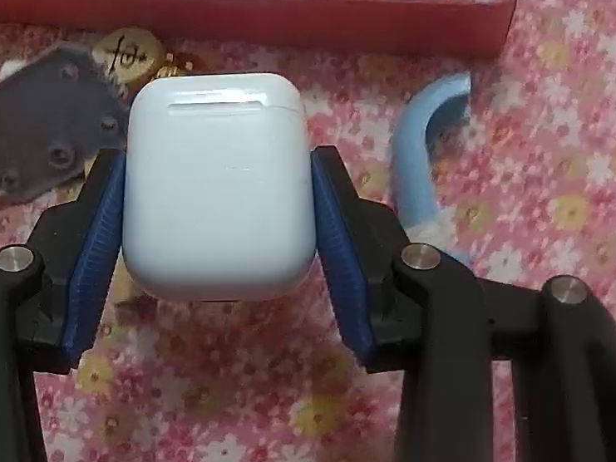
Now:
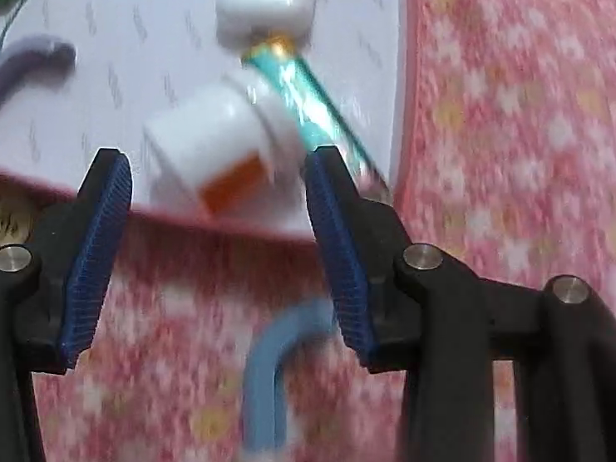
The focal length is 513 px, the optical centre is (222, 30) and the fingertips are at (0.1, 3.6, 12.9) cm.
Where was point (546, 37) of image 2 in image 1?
out of view
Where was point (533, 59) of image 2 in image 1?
out of view
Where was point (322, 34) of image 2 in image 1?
out of view
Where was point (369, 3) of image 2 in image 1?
out of view
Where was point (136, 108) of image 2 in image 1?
out of view
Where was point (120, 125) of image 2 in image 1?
out of view
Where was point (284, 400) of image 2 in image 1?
[431, 188]
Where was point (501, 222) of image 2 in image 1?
[593, 20]
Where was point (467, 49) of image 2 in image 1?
out of view
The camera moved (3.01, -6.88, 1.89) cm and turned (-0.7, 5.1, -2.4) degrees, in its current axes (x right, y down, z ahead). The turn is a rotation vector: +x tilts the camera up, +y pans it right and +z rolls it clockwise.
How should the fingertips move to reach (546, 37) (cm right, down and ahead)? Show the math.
Match in image 1: out of view, so can't triangulate
Estimated depth: about 19.2 cm
Right of the camera: about 14.2 cm
Down from the camera: about 0.3 cm
Offset = (right, down, depth) - fingertips = (14.2, 0.3, 19.2) - (0.1, 3.6, 12.9) = (14.1, -3.3, 6.3) cm
Between the fingers? no
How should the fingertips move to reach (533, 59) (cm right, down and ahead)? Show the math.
Match in image 1: out of view, so can't triangulate
Estimated depth: about 18.2 cm
Right of the camera: about 12.7 cm
Down from the camera: about 1.2 cm
Offset = (right, down, depth) - fingertips = (12.7, 1.2, 18.2) - (0.1, 3.6, 12.9) = (12.6, -2.4, 5.3) cm
Between the fingers? no
